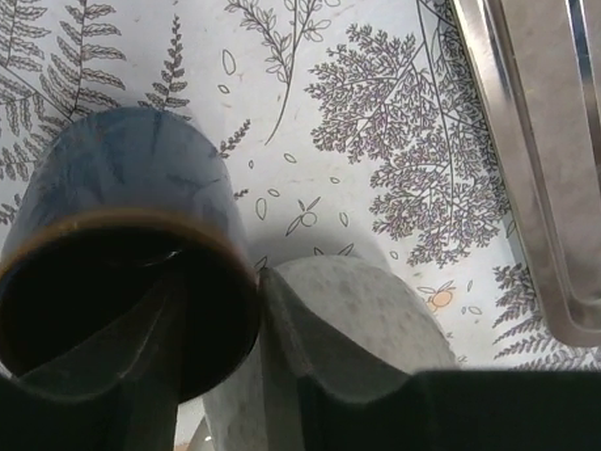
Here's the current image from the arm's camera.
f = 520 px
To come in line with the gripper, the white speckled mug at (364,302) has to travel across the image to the left.
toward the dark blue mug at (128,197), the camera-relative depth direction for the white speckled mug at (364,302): closer
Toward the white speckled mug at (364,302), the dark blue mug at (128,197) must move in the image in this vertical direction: down.
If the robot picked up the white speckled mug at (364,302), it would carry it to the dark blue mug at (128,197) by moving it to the left in the frame.
